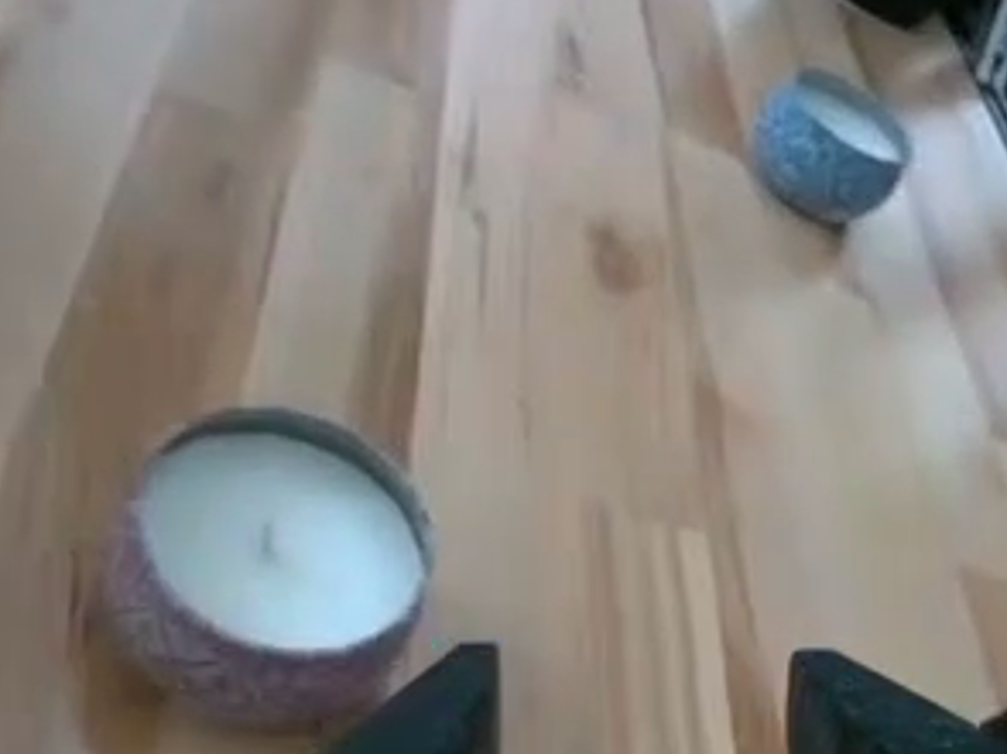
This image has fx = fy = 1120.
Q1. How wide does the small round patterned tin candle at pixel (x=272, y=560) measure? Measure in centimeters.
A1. My estimate is 5.8 cm.

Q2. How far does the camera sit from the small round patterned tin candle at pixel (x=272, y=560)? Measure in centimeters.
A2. Depth: 21.5 cm.

